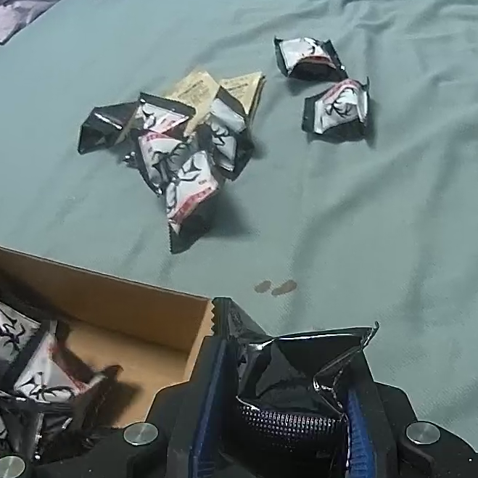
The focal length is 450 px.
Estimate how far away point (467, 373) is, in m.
0.210
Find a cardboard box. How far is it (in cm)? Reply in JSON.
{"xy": [152, 331], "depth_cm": 23.4}
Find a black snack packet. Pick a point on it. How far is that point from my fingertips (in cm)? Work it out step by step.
Where the fingertips would meet: at (282, 359), depth ≈ 12.9 cm
Black snack packet: at (309, 59), depth ≈ 37.7 cm
Forward = object depth - fingertip depth = 37.7 - 12.9 = 24.8 cm
Right of the fingertips ≈ 2.6 cm
Down from the fingertips ≈ -19.4 cm
Straight-line distance = sqrt(forward^2 + right^2 + down^2) = sqrt(24.8^2 + 2.6^2 + (-19.4)^2) = 31.6 cm
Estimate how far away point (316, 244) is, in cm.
27.7
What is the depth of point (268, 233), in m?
0.289
